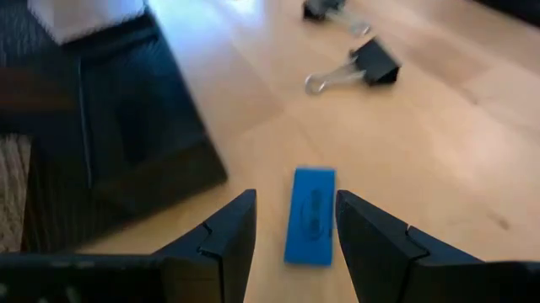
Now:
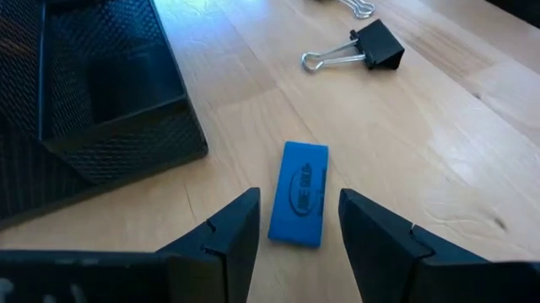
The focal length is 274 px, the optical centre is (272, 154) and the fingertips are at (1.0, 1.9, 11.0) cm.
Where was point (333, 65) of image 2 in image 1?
[335, 85]
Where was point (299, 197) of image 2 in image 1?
[311, 221]
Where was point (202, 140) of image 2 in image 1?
[221, 170]
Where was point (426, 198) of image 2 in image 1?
[432, 207]
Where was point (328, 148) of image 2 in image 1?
[335, 171]
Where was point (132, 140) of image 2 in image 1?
[162, 176]
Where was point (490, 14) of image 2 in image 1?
[483, 18]
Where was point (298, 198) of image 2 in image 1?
[309, 222]
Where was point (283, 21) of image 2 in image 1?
[285, 45]
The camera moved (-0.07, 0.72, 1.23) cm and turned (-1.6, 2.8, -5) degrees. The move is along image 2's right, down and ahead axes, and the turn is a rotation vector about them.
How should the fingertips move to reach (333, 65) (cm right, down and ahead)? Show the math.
Same point in image 1: (335, 85)
Lens distortion: small
Without the rotation = (335, 85) rotated by (1.6, -2.8, 5) degrees = (328, 83)
Disparity in y = 83 - 65 = 18 px
Pixels from centre = 83 - 154 = -71 px
Depth = (focal length × move down - pixels from centre × move ahead) / disparity = (274 × 0.72 - (-71) × 1.23) / 18 = (197.28 - (-87.33)) / 18 = 284.61 / 18 = 15.8 cm
Right of the camera = (x - centre x) × depth / focal length = (333 - 272) × 15.8 / 274 = 3.5 cm
Down from the camera = (y - centre y) × depth / focal length = (65 - 154) × 15.8 / 274 = -5.1 cm
From the fingertips = (right, down, depth) - fingertips = (3.5, -5.1, 15.8) - (1.0, 1.9, 11.0) = (2.5, -7.0, 4.8) cm
Between the fingers? no
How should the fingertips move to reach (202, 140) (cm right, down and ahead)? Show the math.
Same point in image 1: (221, 170)
Lens distortion: small
Without the rotation = (221, 170) rotated by (1.6, -2.8, 5) degrees = (206, 157)
Disparity in y = 157 - 140 = 17 px
Pixels from centre = 157 - 154 = 3 px
Depth = (focal length × move down - pixels from centre × move ahead) / disparity = (274 × 0.72 - 3 × 1.23) / 17 = (197.28 - 3.69) / 17 = 193.59 / 17 = 11.4 cm
Right of the camera = (x - centre x) × depth / focal length = (202 - 272) × 11.4 / 274 = -2.9 cm
Down from the camera = (y - centre y) × depth / focal length = (140 - 154) × 11.4 / 274 = -0.6 cm
From the fingertips = (right, down, depth) - fingertips = (-2.9, -0.6, 11.4) - (1.0, 1.9, 11.0) = (-3.9, -2.5, 0.4) cm
Between the fingers? no
